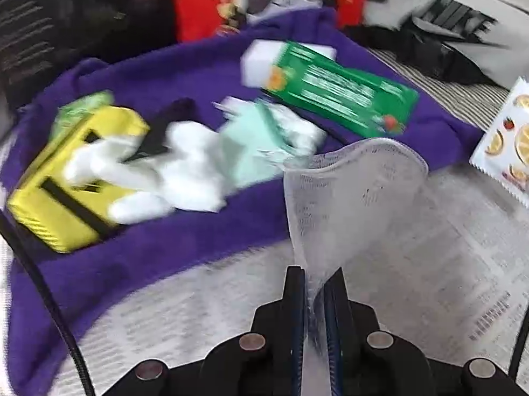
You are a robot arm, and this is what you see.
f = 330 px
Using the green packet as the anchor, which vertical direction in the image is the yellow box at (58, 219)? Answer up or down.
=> Down
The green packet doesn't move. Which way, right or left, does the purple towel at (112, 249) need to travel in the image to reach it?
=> Right
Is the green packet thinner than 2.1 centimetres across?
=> No
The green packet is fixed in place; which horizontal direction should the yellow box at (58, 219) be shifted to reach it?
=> Right
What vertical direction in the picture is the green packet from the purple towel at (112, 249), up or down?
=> Up
